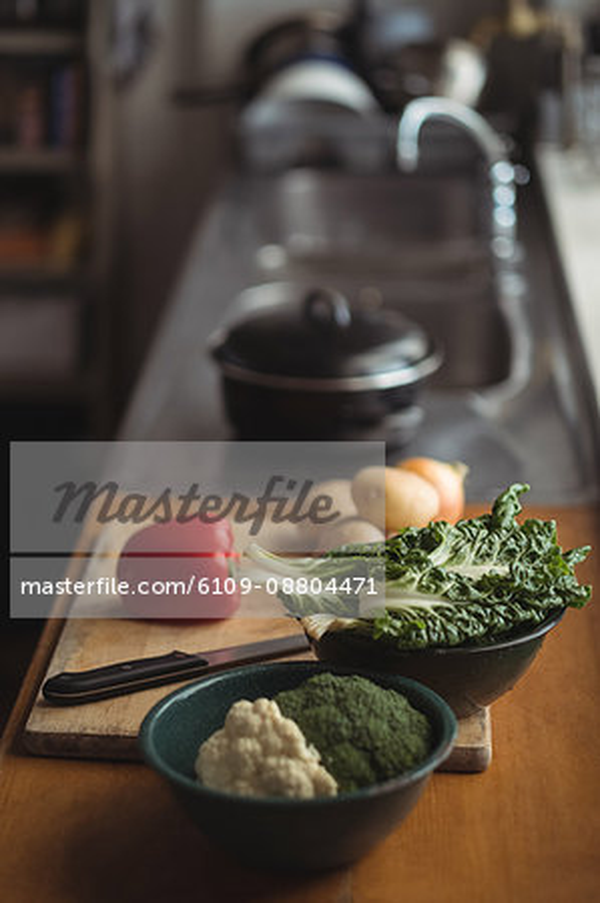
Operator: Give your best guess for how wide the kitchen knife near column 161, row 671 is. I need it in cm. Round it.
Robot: 2 centimetres
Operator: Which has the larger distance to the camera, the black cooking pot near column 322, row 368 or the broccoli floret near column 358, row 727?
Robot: The black cooking pot
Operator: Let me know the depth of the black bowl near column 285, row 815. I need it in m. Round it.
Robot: 1.21 metres
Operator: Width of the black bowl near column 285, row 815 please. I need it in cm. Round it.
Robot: 18 centimetres
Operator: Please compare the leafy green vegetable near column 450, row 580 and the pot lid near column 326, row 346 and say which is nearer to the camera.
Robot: The leafy green vegetable
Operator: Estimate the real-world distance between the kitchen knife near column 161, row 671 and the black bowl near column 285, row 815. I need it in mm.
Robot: 284 millimetres
